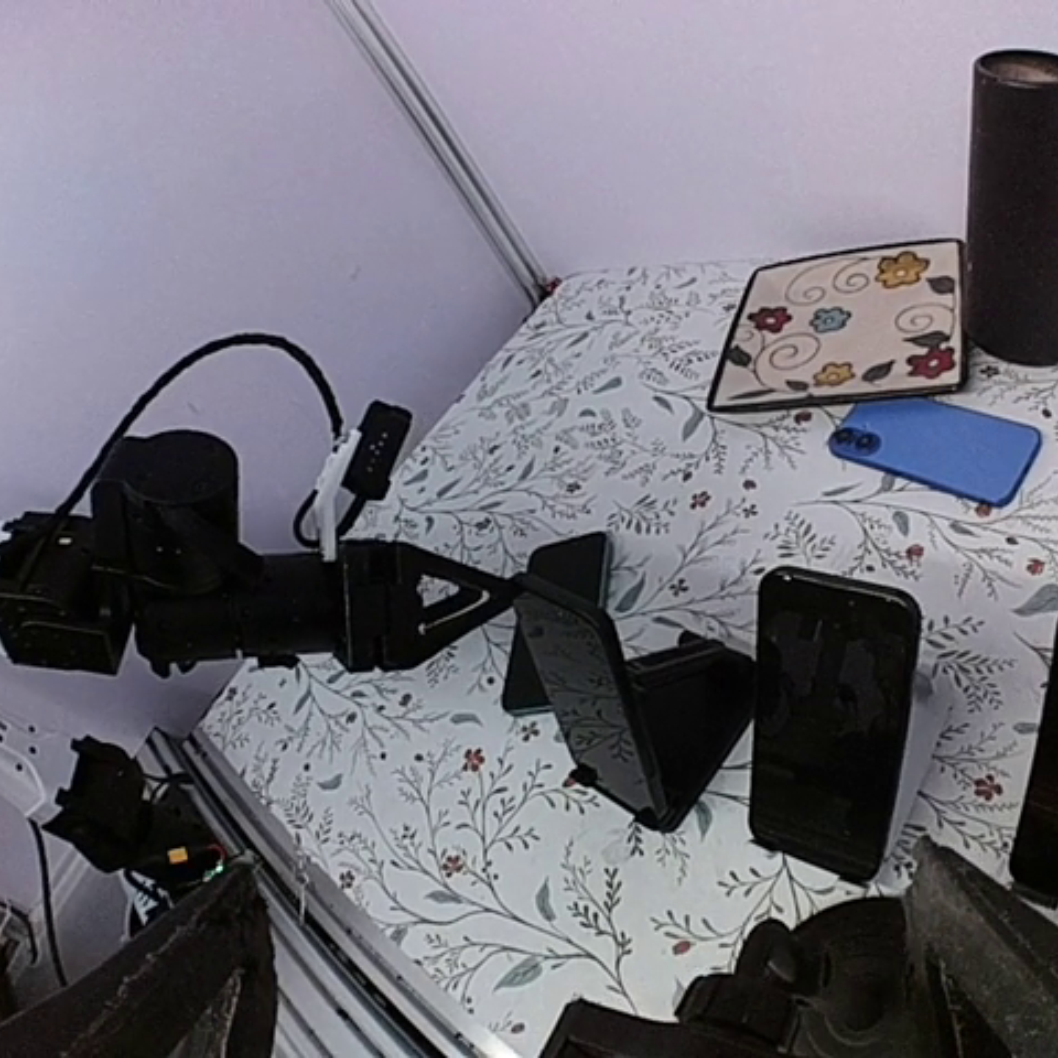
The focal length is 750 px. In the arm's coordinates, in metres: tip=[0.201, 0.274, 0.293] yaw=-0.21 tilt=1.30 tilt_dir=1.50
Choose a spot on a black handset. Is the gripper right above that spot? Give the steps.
Black handset: at (836, 640)
Where the gripper would land: (749, 989)
Gap right in the image ≈ 0.032 m
Gap up in the image ≈ 0.144 m
Image right, in the arm's axes = (cos(yaw), sin(yaw)) = (cos(-0.21), sin(-0.21)) = (0.978, -0.208)
Image up, in the arm's axes = (-sin(yaw), cos(yaw)) = (0.208, 0.978)
Move = gap right × image right + gap up × image up = 0.032 × (0.978, -0.208) + 0.144 × (0.208, 0.978) = (0.061, 0.134) m
New position = tip + move = (0.201, 0.274) + (0.061, 0.134) = (0.262, 0.408) m
Distance to move = √(0.061² + 0.134²) = 0.147 m
Lined up (within 0.02 m)? 0.147 ≥ 0.02, so no
